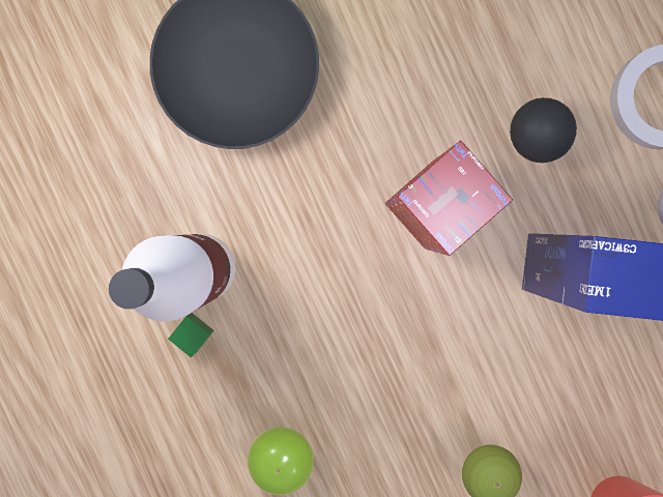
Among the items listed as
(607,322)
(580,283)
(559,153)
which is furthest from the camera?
(607,322)

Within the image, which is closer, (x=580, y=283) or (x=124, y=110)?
(x=580, y=283)

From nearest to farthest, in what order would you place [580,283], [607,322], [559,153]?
[580,283], [559,153], [607,322]

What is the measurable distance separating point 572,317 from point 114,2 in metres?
0.62

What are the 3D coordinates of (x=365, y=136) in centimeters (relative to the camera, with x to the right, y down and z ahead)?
(3.7, -12.5, 88.3)

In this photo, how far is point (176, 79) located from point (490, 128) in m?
0.35

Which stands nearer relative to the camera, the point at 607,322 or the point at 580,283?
the point at 580,283

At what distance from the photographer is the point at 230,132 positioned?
0.86 metres

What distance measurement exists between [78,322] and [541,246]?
51.2 cm

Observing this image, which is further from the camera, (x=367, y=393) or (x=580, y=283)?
(x=367, y=393)

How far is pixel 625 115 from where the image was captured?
33.60 inches

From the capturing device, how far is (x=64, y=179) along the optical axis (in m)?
0.89

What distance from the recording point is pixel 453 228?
0.67m

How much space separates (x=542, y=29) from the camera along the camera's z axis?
876 mm

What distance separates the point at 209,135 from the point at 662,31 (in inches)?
19.99

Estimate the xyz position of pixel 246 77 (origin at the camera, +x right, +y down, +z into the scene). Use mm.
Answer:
(-94, -189, 879)

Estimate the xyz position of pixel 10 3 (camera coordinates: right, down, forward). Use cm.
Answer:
(-35.6, -27.2, 88.5)

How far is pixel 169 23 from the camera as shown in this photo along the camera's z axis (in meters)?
0.84

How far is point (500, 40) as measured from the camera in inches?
34.54

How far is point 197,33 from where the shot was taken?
0.87 metres

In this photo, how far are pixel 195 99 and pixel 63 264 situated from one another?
0.775 ft

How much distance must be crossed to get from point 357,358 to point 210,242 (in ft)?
0.71

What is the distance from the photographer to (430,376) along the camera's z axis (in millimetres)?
889
